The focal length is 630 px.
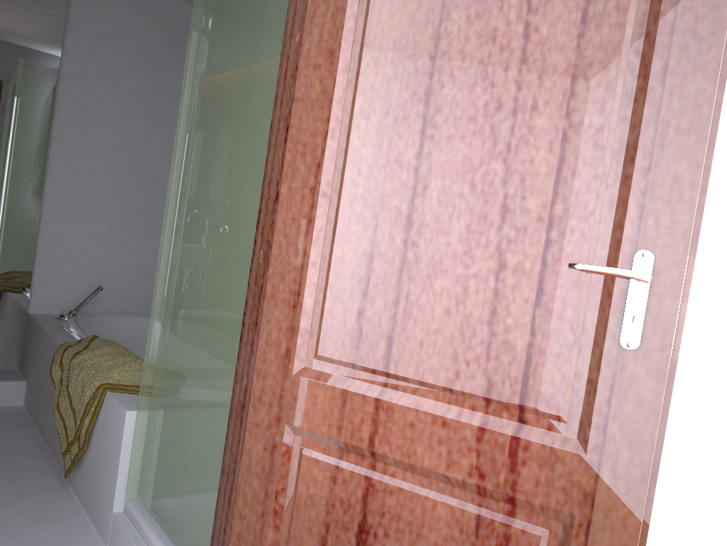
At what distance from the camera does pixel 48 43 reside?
3.26m

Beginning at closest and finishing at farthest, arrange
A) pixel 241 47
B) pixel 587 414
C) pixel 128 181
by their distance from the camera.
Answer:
pixel 587 414, pixel 241 47, pixel 128 181

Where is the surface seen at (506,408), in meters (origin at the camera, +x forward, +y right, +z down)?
(0.96, 0.22, 0.21)

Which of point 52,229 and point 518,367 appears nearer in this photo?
point 518,367

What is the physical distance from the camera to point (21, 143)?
3.24 m

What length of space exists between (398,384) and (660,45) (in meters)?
0.63

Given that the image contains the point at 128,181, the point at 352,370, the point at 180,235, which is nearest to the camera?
the point at 352,370

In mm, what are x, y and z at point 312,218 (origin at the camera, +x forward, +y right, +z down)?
(1117, -90, -96)

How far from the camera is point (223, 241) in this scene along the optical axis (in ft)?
5.48

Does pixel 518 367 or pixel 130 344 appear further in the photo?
pixel 130 344

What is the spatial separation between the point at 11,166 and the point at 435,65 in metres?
2.93

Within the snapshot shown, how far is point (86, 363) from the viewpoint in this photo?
238 centimetres

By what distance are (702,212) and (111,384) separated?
1.93 metres

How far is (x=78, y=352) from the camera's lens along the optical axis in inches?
100

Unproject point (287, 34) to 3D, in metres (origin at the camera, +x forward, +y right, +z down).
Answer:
(1.23, -0.15, -0.46)

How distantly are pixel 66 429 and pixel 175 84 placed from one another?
7.07ft

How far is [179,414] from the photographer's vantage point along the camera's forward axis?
70.6 inches

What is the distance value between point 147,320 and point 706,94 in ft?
10.8

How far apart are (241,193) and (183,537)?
0.93 m

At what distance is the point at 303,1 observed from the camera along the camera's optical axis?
1.19m

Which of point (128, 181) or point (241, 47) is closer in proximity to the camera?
point (241, 47)

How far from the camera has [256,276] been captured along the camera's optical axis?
1.24 metres

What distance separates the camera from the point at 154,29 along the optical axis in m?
3.58
